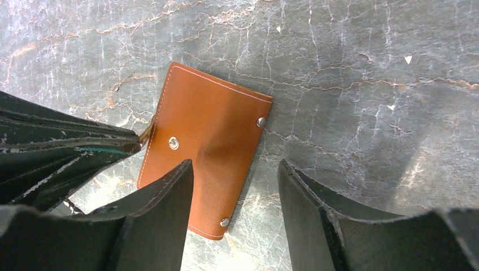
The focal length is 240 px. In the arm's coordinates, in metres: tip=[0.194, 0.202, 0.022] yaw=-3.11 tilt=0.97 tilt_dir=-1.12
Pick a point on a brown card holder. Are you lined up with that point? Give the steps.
Brown card holder: at (207, 130)
Going straight down, the gripper lands at: (239, 162)
Offset right in the image ≈ -0.020 m
Offset up in the image ≈ 0.021 m
Image right, in the arm's axes = (cos(yaw), sin(yaw)) = (cos(-3.11), sin(-3.11)) = (-1.000, -0.032)
Image up, in the arm's axes = (-sin(yaw), cos(yaw)) = (0.032, -1.000)
Move = offset right × image right + offset up × image up = -0.020 × (-1.000, -0.032) + 0.021 × (0.032, -1.000) = (0.021, -0.020) m
Target = tip + move = (0.194, 0.202) + (0.021, -0.020) = (0.215, 0.182) m
Length of the move = √(0.021² + (-0.020)²) = 0.029 m
Lined up (within 0.02 m)? 0.029 ≥ 0.02, so no
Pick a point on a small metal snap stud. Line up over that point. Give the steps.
Small metal snap stud: at (173, 143)
Going straight down, the gripper lands at: (239, 162)
Offset right in the image ≈ -0.048 m
Offset up in the image ≈ 0.011 m
Image right, in the arm's axes = (cos(yaw), sin(yaw)) = (cos(-3.11), sin(-3.11)) = (-1.000, -0.032)
Image up, in the arm's axes = (-sin(yaw), cos(yaw)) = (0.032, -1.000)
Move = offset right × image right + offset up × image up = -0.048 × (-1.000, -0.032) + 0.011 × (0.032, -1.000) = (0.048, -0.009) m
Target = tip + move = (0.194, 0.202) + (0.048, -0.009) = (0.242, 0.193) m
Length of the move = √(0.048² + (-0.009)²) = 0.049 m
Lined up to begin with (within 0.02 m)? 0.049 ≥ 0.02, so no
